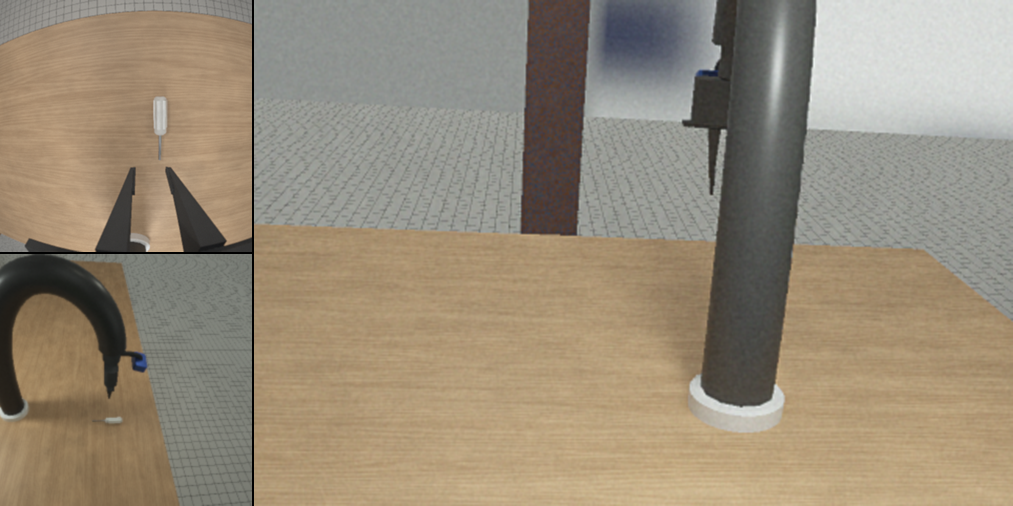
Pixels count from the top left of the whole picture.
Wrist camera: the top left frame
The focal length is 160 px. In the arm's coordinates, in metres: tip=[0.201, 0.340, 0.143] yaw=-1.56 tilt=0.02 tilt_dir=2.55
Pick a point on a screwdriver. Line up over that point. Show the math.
Screwdriver: pixel (159, 119)
Spot straight below the gripper: (146, 126)
Gap right in the picture ≈ 0.019 m
Gap up in the picture ≈ 0.016 m
Picture right, in the arm's axes = (cos(yaw), sin(yaw)) = (cos(-1.56), sin(-1.56)) = (0.011, -1.000)
Picture up, in the arm's axes = (-sin(yaw), cos(yaw)) = (1.000, 0.011)
Move = gap right * picture right + gap up * picture up = 0.019 * (0.011, -1.000) + 0.016 * (1.000, 0.011) = (0.016, -0.019) m
Goal = tip + move = (0.201, 0.340) + (0.016, -0.019) = (0.217, 0.321) m
Length of the move = sqrt(0.016^2 + (-0.019)^2) = 0.025 m
Lined up before moving (within 0.02 m)? 0.025 >= 0.02, so no
